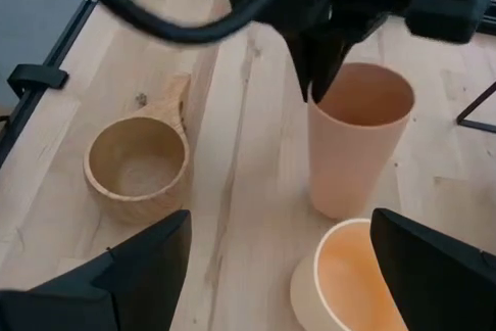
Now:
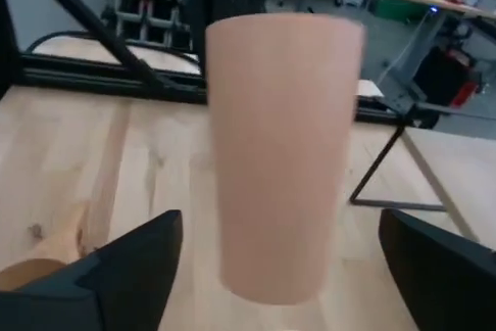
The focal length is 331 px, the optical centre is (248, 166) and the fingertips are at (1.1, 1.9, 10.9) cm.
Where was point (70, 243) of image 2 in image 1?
[173, 110]
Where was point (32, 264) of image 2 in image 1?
[140, 121]
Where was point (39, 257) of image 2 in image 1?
[146, 116]
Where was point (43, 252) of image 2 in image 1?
[150, 113]
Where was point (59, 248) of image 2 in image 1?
[163, 111]
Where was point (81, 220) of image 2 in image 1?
[183, 92]
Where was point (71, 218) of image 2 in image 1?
[175, 88]
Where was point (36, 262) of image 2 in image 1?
[143, 120]
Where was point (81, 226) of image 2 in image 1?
[182, 98]
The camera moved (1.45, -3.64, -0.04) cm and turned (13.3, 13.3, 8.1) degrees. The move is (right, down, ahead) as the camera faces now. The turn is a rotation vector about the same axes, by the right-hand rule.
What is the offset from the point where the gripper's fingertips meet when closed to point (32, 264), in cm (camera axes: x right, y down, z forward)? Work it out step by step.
In image 1: (140, 121)
Lens distortion: small
Without the rotation = (140, 121) rotated by (-13.3, -13.3, -8.1) degrees = (46, 221)
Disparity in y = 221 - 264 = -43 px
Pixels from centre = 221 - 166 = 55 px
Depth = (focal length × move down - pixels from centre × move ahead) / disparity = (331 × (-3.64) - 55 × (-0.04)) / (-43) = (-1204.84 - (-2.2)) / (-43) = -1202.64 / (-43) = 28.0 cm
Right of the camera ≈ -18.6 cm
Down from the camera ≈ 8.3 cm
Offset = (right, down, depth) - fingertips = (-18.6, 8.3, 28.0) - (1.1, 1.9, 10.9) = (-19.7, 6.4, 17.1) cm
Between the fingers? no
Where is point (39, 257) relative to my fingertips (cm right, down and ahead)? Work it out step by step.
In image 1: (146, 116)
Lens distortion: small
Without the rotation = (146, 116) rotated by (-13.3, -13.3, -8.1) degrees = (53, 214)
Disparity in y = 214 - 257 = -43 px
Pixels from centre = 214 - 166 = 48 px
Depth = (focal length × move down - pixels from centre × move ahead) / disparity = (331 × (-3.64) - 48 × (-0.04)) / (-43) = (-1204.84 - (-1.92)) / (-43) = -1202.92 / (-43) = 28.0 cm
Right of the camera ≈ -18.0 cm
Down from the camera ≈ 7.8 cm
Offset = (right, down, depth) - fingertips = (-18.0, 7.8, 28.0) - (1.1, 1.9, 10.9) = (-19.1, 5.9, 17.1) cm
Between the fingers? no
